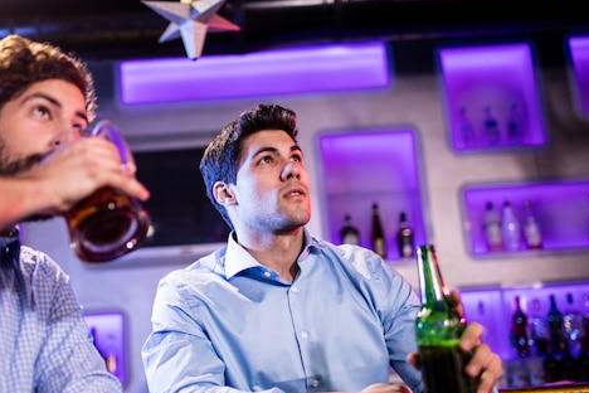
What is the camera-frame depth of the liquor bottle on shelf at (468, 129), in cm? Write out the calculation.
Opposite edges: (463, 106), (470, 147)
Actual size parallel to the image plane: about 24.8 cm
Size in the image = sqrt((470 - 463)^2 + (147 - 106)^2) = 42 px
Focal length: about 630 px
Depth = focal length * actual size / size in the image = 630 * 24.8 / 42 = 372.0 cm
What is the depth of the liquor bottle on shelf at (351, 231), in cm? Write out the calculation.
Opposite edges: (348, 213), (348, 244)
Actual size parallel to the image plane: about 17.5 cm
Size in the image = 244 - 213 = 31 px
Depth = focal length * actual size / size in the image = 630 * 17.5 / 31 = 355.6 cm
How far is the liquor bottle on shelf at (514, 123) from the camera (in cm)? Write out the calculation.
Opposite edges: (512, 102), (516, 144)
Actual size parallel to the image plane: about 25.3 cm
Size in the image = sqrt((516 - 512)^2 + (144 - 102)^2) = 42 px
Depth = focal length * actual size / size in the image = 630 * 25.3 / 42 = 379.5 cm
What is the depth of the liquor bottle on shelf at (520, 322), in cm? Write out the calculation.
Opposite edges: (516, 297), (521, 357)
Actual size parallel to the image plane: about 33.7 cm
Size in the image = sqrt((521 - 516)^2 + (357 - 297)^2) = 60 px
Depth = focal length * actual size / size in the image = 630 * 33.7 / 60 = 353.9 cm
